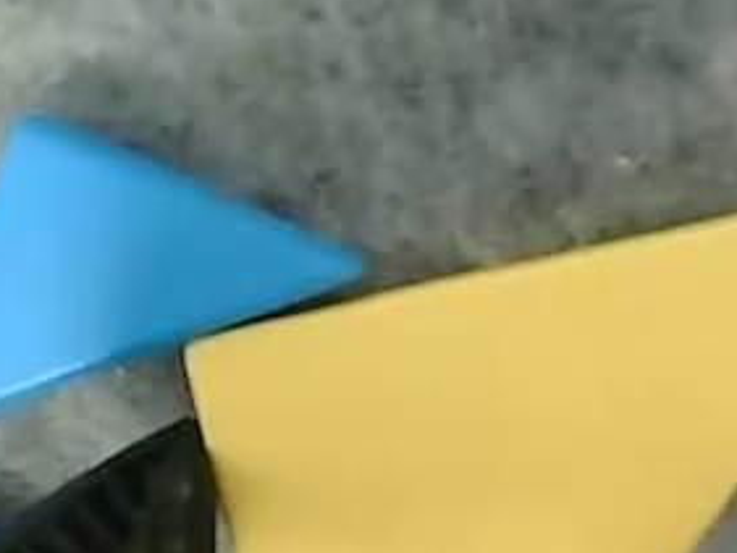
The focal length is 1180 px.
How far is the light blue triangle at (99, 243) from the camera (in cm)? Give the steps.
Physical size ≈ 2.2 cm
Opposite edges: (57, 121), (138, 354)
Size in pixels = √((138 - 57)² + (354 - 121)²) = 247 px
Distance = focal length × physical size / size in pixels = 1180 × 2.2 / 247 = 10.5 cm
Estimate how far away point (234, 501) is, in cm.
11.3
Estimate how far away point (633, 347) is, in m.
0.10
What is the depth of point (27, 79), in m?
0.12
